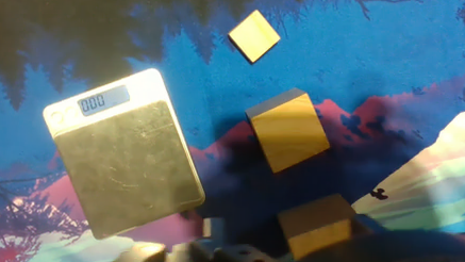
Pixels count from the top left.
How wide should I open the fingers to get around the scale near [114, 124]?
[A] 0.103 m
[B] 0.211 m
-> A
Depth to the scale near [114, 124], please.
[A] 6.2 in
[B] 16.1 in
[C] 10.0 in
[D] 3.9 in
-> B
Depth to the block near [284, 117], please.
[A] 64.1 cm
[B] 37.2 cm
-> B
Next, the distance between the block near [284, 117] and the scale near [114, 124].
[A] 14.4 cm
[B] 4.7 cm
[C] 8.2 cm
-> A
